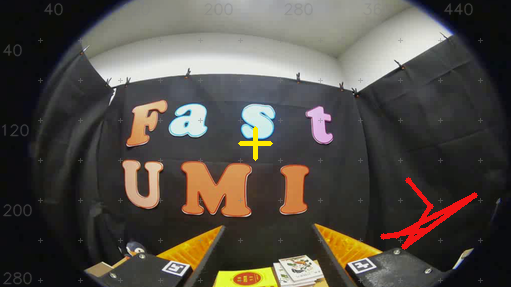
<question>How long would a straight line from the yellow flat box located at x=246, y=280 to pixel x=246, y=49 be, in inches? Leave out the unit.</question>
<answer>96.0</answer>
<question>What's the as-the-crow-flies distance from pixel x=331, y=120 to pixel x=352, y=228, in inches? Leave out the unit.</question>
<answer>34.9</answer>
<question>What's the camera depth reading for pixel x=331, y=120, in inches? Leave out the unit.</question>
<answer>43.0</answer>
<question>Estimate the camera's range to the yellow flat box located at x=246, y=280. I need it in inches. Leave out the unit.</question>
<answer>17.7</answer>
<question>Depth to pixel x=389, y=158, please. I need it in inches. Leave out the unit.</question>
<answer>35.1</answer>
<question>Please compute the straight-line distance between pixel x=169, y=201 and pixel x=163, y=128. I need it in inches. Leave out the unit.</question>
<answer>19.1</answer>
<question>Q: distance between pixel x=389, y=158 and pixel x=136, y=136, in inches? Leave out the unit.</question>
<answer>67.6</answer>
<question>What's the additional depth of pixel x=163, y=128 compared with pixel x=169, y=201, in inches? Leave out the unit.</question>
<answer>5.4</answer>
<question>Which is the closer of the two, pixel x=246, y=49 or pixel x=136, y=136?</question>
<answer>pixel x=136, y=136</answer>
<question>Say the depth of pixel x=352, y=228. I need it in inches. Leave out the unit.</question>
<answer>32.3</answer>
